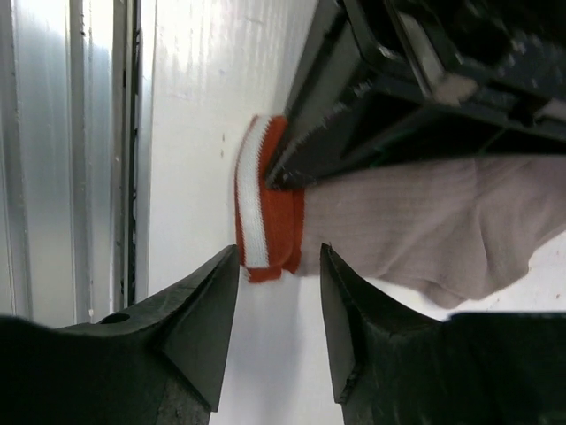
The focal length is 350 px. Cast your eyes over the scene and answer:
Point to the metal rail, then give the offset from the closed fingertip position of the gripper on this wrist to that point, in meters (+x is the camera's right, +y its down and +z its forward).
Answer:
(80, 159), offset (-0.092, -0.042, 0.011)

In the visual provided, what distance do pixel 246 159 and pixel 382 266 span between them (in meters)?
0.094

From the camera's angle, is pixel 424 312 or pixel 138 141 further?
pixel 424 312

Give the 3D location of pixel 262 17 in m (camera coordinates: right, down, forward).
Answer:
(-0.012, -0.086, 0.154)

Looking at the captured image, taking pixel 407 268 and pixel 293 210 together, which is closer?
pixel 293 210

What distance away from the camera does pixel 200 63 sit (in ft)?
0.512

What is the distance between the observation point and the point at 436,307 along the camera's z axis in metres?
0.198

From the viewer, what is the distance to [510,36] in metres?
0.067

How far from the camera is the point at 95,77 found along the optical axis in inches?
6.01

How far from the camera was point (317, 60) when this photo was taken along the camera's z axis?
4.55 inches

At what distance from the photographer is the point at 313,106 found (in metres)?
0.113

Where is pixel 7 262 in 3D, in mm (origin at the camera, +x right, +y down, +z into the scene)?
(-138, 25, 168)

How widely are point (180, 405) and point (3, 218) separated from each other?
14.6 cm

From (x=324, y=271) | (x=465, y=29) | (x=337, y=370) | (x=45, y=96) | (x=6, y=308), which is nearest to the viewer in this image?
(x=465, y=29)

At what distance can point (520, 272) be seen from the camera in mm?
196

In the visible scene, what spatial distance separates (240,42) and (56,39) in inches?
3.09

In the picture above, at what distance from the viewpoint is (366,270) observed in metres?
0.187

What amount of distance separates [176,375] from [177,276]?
11.2 centimetres
